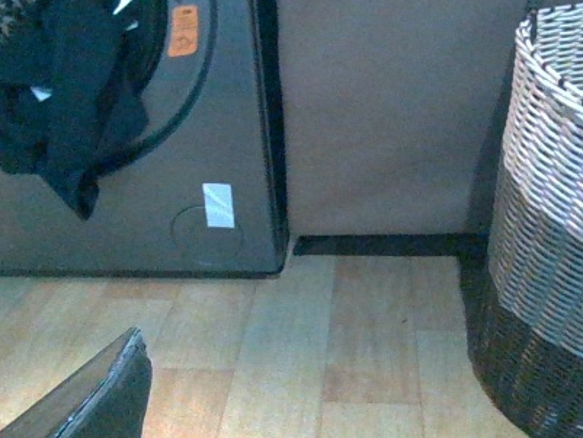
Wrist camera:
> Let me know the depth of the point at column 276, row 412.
Looks like 0.755 m.
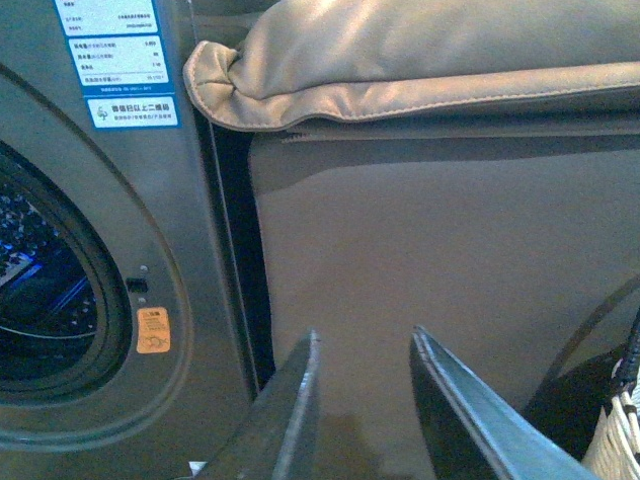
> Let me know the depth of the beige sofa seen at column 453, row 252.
Looks like 0.348 m.
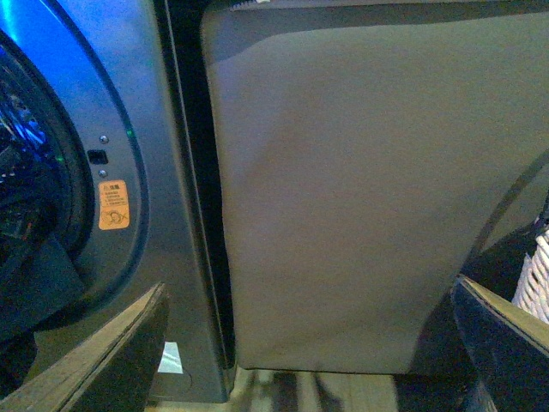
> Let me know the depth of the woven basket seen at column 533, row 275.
Looks like 0.269 m.
